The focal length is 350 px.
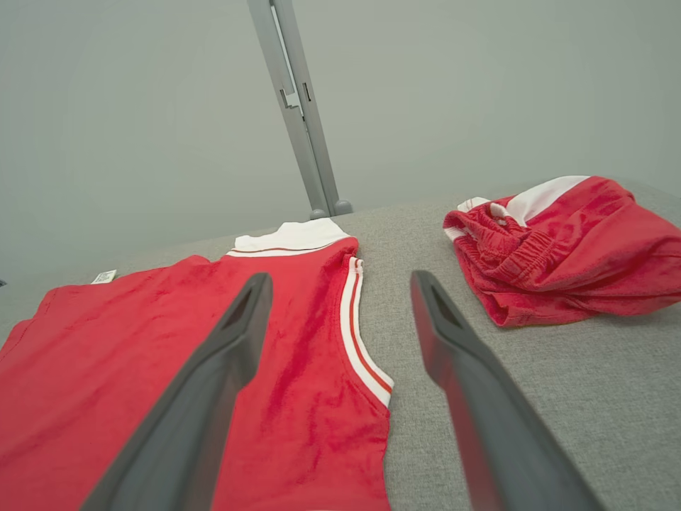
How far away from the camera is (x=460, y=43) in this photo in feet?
2.046

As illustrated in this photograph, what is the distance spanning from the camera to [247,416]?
225 mm

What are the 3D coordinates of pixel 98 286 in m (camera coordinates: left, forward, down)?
(0.314, 0.440, 0.040)

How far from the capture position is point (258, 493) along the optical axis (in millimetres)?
187

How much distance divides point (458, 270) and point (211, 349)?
276mm

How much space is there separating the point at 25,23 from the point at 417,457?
3.041 feet

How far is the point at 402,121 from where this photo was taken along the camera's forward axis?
27.57 inches

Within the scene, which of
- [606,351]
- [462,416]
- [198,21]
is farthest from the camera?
[198,21]

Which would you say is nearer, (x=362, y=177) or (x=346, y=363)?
(x=346, y=363)

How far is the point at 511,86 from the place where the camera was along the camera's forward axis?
2.171 ft

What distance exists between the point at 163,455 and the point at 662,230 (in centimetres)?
29.1

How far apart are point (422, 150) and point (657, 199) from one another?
0.426m

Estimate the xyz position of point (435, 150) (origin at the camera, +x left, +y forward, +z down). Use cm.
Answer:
(-19.8, 73.0, -21.9)

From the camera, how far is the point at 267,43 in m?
0.622

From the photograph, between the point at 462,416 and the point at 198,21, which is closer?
the point at 462,416

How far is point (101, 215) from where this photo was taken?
2.674ft

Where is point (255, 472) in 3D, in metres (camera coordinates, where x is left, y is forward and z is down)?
(0.048, 0.196, 0.123)

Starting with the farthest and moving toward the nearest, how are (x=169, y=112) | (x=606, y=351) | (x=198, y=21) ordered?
(x=169, y=112), (x=198, y=21), (x=606, y=351)

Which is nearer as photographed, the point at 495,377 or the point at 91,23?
the point at 495,377

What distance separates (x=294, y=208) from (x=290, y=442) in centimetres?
63.5

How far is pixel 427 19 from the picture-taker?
605 mm

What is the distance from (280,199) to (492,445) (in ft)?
2.479

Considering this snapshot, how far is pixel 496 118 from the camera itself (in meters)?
0.693
